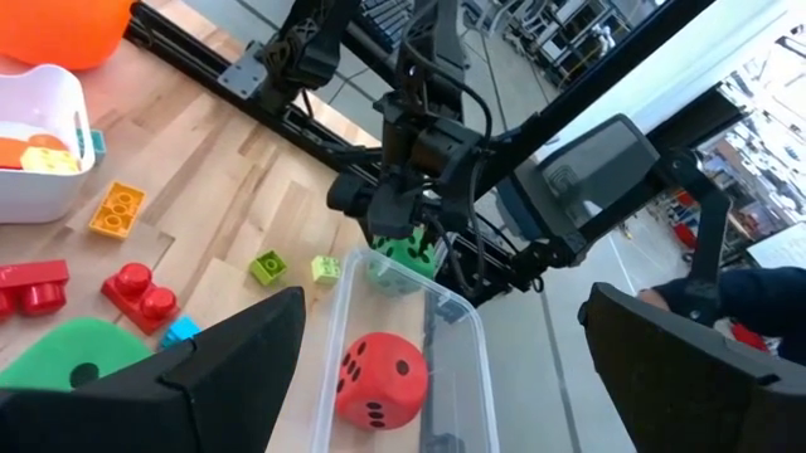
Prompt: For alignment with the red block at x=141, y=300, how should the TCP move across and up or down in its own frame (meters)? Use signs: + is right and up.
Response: (-0.254, -0.131)

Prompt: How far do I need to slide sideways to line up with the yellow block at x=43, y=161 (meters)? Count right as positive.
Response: -0.327

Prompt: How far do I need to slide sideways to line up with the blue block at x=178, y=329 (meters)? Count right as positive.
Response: -0.220

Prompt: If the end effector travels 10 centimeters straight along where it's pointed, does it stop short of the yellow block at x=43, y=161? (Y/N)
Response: Y

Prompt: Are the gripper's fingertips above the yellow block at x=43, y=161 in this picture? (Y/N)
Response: N

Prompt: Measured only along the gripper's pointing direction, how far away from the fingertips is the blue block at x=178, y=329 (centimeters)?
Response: 22.0

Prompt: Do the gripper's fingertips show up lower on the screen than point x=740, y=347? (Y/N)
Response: N

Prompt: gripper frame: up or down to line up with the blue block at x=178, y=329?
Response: down

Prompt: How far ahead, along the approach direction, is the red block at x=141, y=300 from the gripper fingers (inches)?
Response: 9.0

